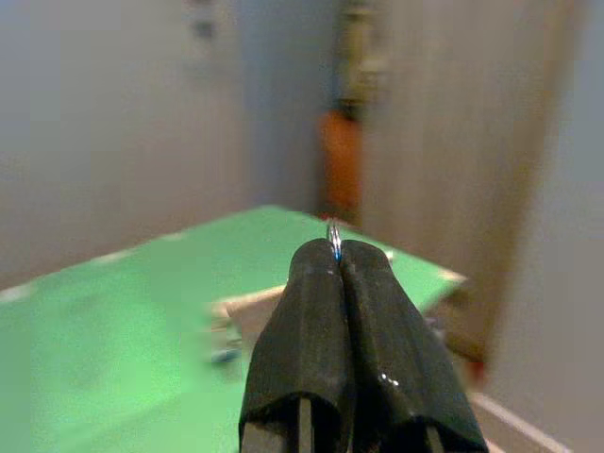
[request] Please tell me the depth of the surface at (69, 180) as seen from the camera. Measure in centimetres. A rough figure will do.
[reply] roughly 84 cm
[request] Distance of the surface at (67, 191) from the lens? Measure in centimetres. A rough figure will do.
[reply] roughly 84 cm
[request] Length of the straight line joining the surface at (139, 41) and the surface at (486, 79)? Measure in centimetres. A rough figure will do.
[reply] roughly 76 cm
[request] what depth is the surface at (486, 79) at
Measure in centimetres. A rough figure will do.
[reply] roughly 84 cm
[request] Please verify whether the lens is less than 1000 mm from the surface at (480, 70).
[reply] yes
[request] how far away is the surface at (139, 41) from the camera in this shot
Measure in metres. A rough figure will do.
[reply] roughly 0.84 m
